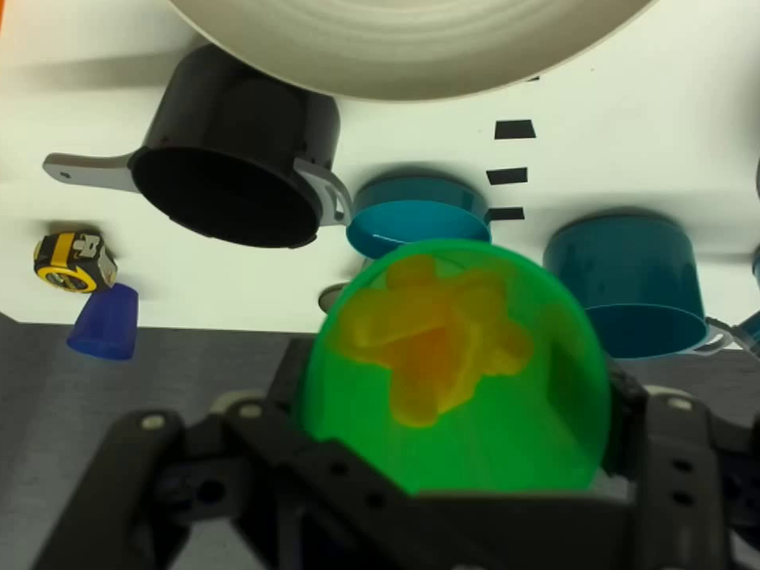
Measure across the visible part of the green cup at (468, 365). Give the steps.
True span: about 7.1 cm
Opposite edges: (307, 367), (605, 364)
Span in the image = sqrt((605 - 307)^2 + (367 - 364)^2) = 298 px
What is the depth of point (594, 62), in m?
0.318
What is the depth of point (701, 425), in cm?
11.2
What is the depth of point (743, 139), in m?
0.353
